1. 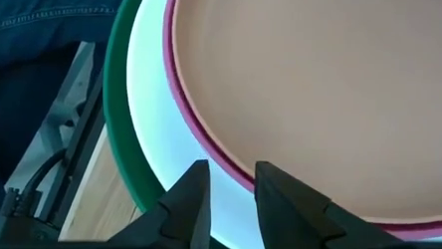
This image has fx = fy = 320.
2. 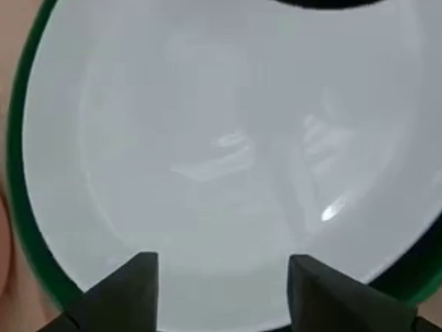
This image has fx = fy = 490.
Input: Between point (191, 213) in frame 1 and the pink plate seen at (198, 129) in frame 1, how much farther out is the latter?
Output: approx. 81 mm
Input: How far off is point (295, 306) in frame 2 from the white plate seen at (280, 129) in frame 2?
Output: approx. 151 mm
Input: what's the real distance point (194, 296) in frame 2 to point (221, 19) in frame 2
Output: approx. 148 mm
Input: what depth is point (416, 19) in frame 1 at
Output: approx. 185 mm
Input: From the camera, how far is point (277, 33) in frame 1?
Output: approx. 188 mm
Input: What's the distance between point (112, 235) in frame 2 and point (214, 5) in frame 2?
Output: approx. 139 mm
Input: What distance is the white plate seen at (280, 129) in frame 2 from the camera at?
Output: approx. 242 mm
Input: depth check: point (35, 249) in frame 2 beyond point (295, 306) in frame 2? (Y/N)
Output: Y
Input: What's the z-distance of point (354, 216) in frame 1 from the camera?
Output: approx. 70 mm
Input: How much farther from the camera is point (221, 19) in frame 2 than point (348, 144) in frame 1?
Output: 101 mm
